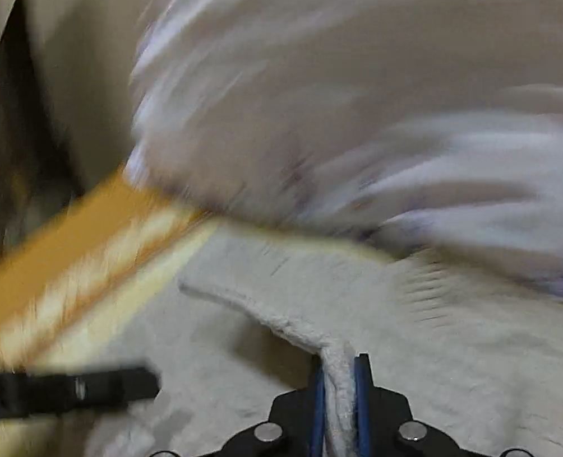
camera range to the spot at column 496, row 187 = 0.165 meters
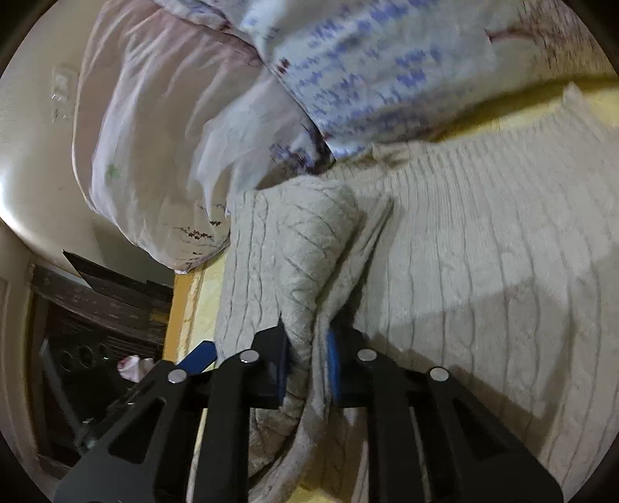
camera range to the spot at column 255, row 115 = 0.180 meters
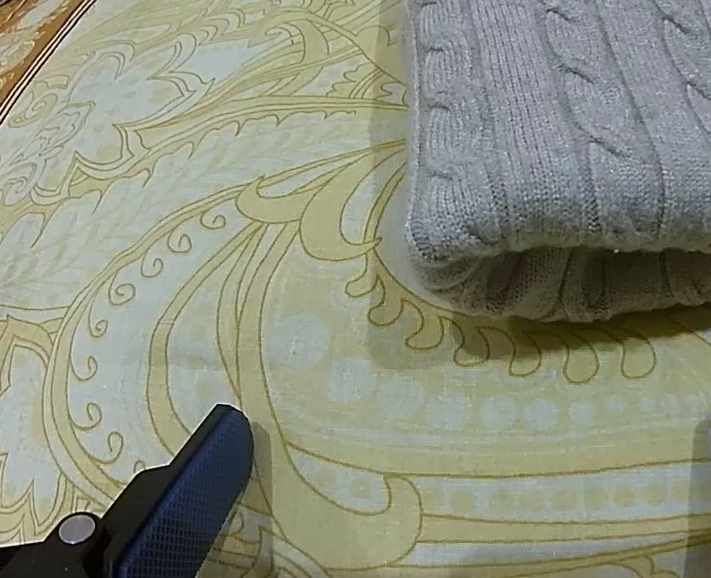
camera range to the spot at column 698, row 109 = 0.091 meters
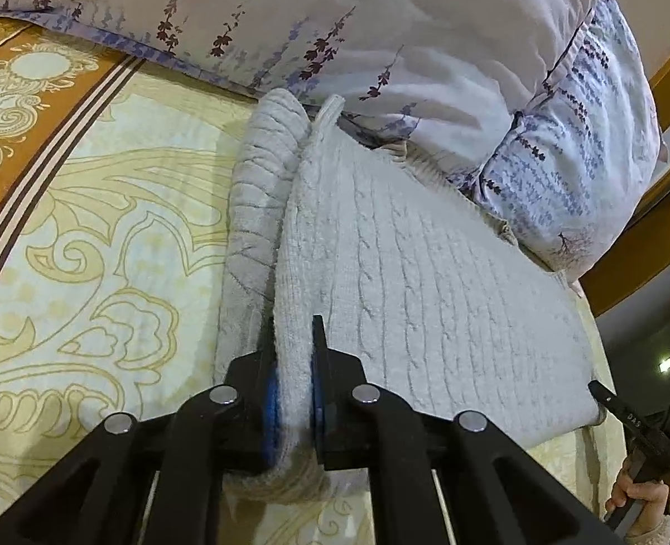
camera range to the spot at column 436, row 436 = 0.076 meters
